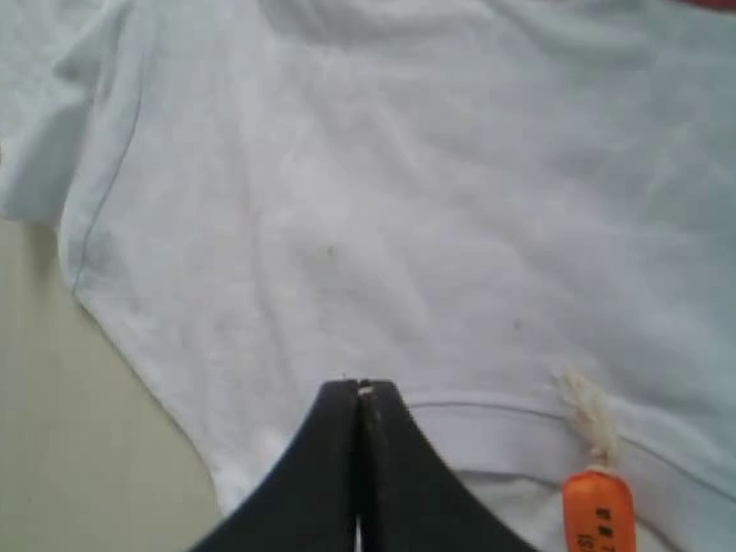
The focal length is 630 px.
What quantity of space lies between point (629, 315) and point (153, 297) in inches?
7.21

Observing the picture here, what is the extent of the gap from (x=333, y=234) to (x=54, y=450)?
8.46 inches

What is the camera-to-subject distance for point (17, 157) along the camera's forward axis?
274 millimetres

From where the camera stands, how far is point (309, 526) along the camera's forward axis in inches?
2.82

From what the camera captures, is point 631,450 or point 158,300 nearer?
point 631,450

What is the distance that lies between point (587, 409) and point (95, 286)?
0.707 ft

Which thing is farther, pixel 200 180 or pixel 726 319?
pixel 200 180

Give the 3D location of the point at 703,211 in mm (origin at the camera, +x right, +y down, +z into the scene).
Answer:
(73, -14, 141)

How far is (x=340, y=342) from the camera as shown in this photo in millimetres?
204

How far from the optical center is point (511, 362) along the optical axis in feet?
0.558

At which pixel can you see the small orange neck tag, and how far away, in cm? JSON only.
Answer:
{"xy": [601, 533], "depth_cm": 14.3}

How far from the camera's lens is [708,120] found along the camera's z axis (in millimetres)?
137

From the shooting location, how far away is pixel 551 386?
165 millimetres

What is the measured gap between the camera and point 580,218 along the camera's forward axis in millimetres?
155

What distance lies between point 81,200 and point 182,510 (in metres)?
0.140

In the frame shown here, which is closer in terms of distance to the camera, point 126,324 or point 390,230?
point 390,230

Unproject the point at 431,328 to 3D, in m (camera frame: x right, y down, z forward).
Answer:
(0.018, 0.015, 0.183)

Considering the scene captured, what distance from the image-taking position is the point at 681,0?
0.136m
